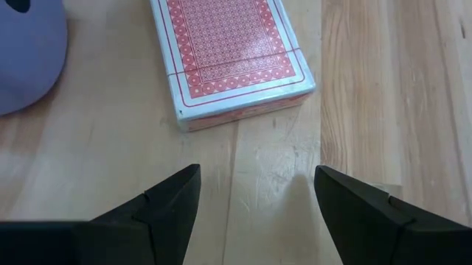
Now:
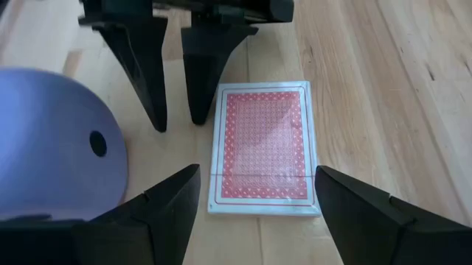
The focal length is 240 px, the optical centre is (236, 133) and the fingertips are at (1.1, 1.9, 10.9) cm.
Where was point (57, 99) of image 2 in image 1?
out of view
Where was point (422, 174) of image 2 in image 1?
[430, 137]
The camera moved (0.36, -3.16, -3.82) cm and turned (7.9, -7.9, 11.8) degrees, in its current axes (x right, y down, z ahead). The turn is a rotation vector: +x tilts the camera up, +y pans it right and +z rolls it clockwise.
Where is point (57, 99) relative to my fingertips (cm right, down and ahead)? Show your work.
Match in image 1: out of view, so can't triangulate
Estimated depth ≈ 11.8 cm
Right of the camera = (x - centre x) * depth / focal length = (57 - 236) * 11.8 / 240 = -8.8 cm
Down from the camera = (y - centre y) * depth / focal length = (99 - 133) * 11.8 / 240 = -1.7 cm
From the fingertips = (right, down, depth) - fingertips = (-8.8, -1.7, 11.8) - (1.1, 1.9, 10.9) = (-9.9, -3.6, 0.9) cm
Would the fingertips close on that exact spot? no
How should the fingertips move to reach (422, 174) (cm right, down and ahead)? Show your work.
Match in image 1: (430, 137)
Lens distortion: small
Without the rotation = (430, 137) rotated by (-7.9, 7.9, -11.8) degrees = (492, 124)
Parallax in x = 492 - 422 = 70 px
Pixels from centre = 492 - 236 = 256 px
Depth = (focal length * move right - pixels from centre * move ahead) / parallax = (240 * 0.36 - 256 * (-3.82)) / 70 = (86.4 - (-977.92)) / 70 = 1064.32 / 70 = 15.2 cm
Right of the camera = (x - centre x) * depth / focal length = (422 - 236) * 15.2 / 240 = 11.8 cm
Down from the camera = (y - centre y) * depth / focal length = (174 - 133) * 15.2 / 240 = 2.6 cm
From the fingertips = (right, down, depth) - fingertips = (11.8, 2.6, 15.2) - (1.1, 1.9, 10.9) = (10.7, 0.7, 4.3) cm
Would the fingertips close on that exact spot? no
